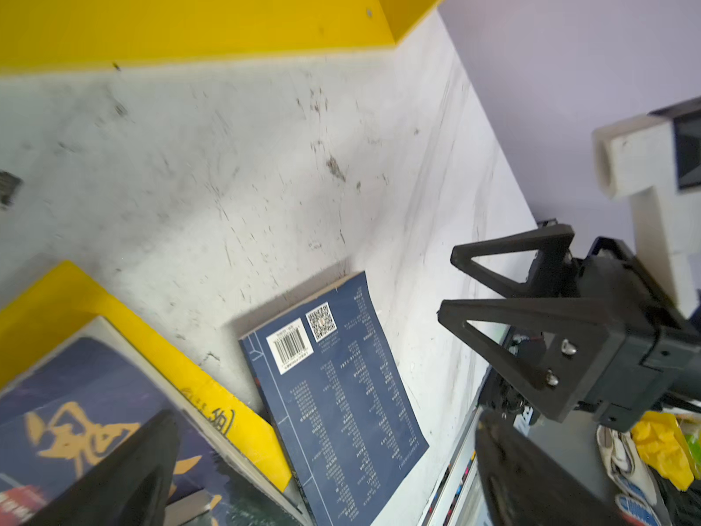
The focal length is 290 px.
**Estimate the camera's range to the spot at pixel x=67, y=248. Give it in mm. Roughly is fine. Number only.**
176

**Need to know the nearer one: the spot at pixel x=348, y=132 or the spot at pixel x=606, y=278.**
spot at pixel x=606, y=278

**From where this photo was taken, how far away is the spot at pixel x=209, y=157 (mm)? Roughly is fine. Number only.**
236

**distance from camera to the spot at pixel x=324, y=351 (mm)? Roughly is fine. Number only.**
257

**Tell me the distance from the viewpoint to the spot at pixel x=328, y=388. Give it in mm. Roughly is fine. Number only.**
253

